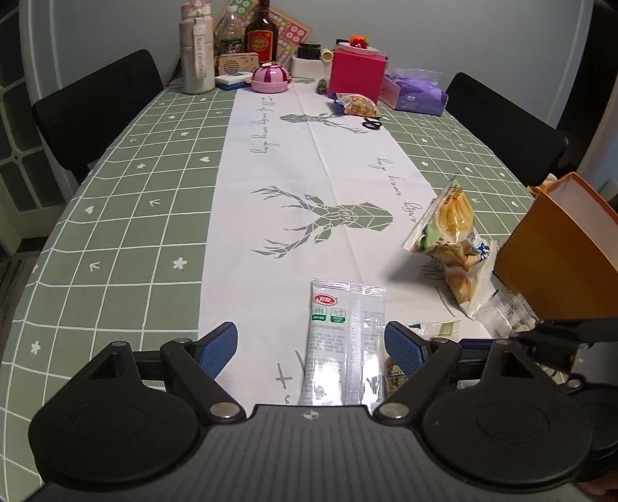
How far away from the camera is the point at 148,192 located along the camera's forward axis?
1.017 feet

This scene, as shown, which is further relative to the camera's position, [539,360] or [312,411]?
[539,360]

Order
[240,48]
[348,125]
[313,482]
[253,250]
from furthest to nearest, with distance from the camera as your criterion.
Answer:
[240,48] → [348,125] → [253,250] → [313,482]

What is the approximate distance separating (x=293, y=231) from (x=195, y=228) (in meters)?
0.10

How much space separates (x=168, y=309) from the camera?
0.21 meters

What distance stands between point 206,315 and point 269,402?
0.280 ft

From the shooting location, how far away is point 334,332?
0.21 m

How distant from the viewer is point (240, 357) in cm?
19.7

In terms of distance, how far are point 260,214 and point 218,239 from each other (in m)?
0.05

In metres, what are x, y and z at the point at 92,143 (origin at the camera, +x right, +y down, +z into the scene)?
(-0.424, -0.223, 0.412)

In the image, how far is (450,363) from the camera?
0.08 m

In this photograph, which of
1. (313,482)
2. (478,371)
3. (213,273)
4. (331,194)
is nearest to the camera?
(313,482)

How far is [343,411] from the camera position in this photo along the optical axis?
6.0cm

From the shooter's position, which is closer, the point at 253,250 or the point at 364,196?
the point at 253,250

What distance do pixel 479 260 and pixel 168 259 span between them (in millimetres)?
285

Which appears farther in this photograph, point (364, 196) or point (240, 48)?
point (240, 48)

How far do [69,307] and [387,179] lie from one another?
1.329ft

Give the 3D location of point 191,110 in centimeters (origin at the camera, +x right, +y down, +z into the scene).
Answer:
(-23.9, -29.8, 49.2)

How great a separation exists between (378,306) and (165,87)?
0.78m

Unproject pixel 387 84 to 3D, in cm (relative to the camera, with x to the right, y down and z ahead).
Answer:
(18.7, -41.7, 58.5)

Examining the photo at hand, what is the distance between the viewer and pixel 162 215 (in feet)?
0.94

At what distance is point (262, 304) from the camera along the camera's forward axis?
0.751ft

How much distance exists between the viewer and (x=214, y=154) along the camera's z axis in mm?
375
